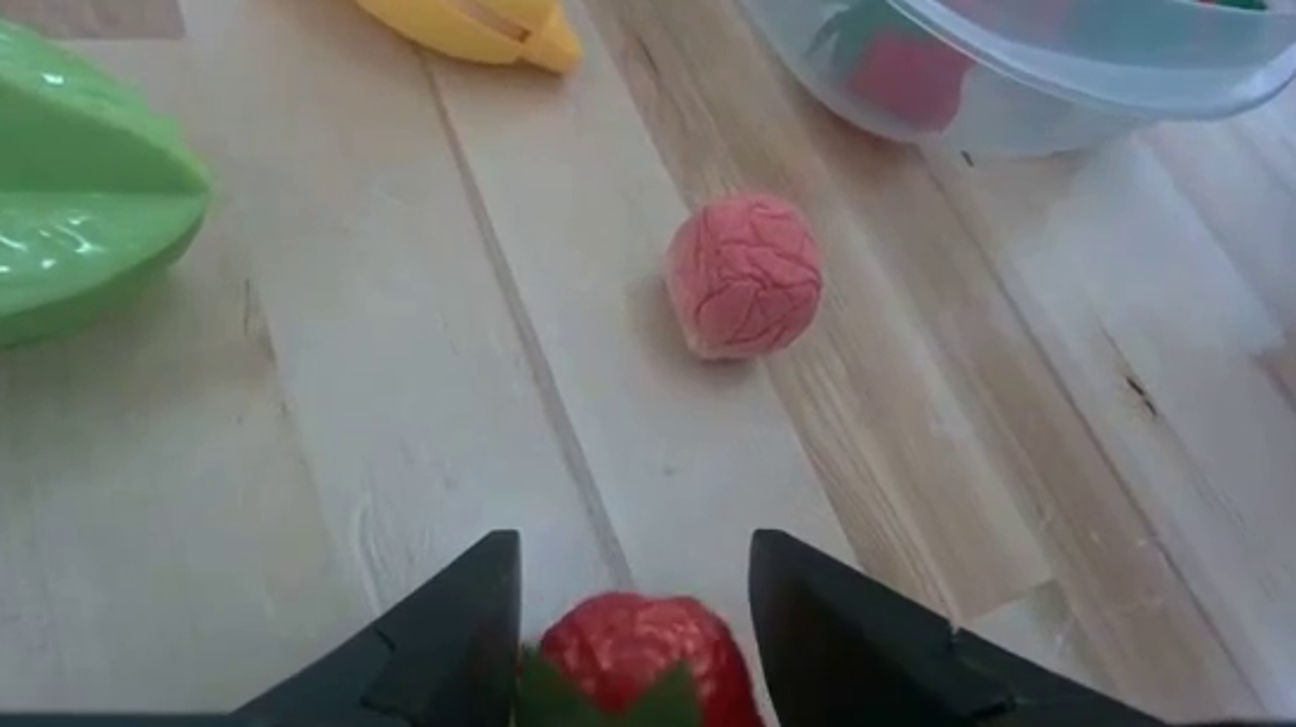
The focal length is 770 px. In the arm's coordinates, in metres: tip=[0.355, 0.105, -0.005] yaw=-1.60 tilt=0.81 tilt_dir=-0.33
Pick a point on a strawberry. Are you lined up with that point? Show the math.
Strawberry: at (648, 667)
Where the gripper would land if lowered straight down: (603, 580)
Gap right in the picture: about -0.003 m
Gap up in the picture: about -0.016 m
Picture right, in the arm's axes = (cos(yaw), sin(yaw)) = (cos(-1.60), sin(-1.60)) = (-0.029, -1.000)
Picture up, in the arm's axes = (-sin(yaw), cos(yaw)) = (1.000, -0.029)
Move = gap right * picture right + gap up * picture up = -0.003 * (-0.029, -1.000) + (-0.016) * (1.000, -0.029) = (-0.016, 0.003) m
New position = tip + move = (0.355, 0.105) + (-0.016, 0.003) = (0.339, 0.108) m
Distance to move = sqrt((-0.016)^2 + 0.003^2) = 0.016 m
Lined up (within 0.02 m)? 0.016 < 0.02, so yes
